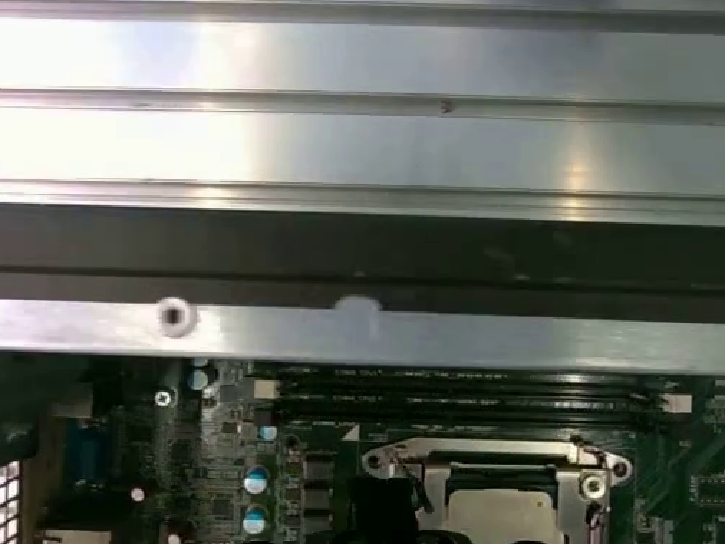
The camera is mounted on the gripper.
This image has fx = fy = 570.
From the camera, pixel 464,72 is more distant than the cpu cover near 504,514 by 4.0 cm.
Looking through the camera, pixel 714,274 is about 7.1 cm away.
The depth of pixel 94,228 is 7.0 cm.
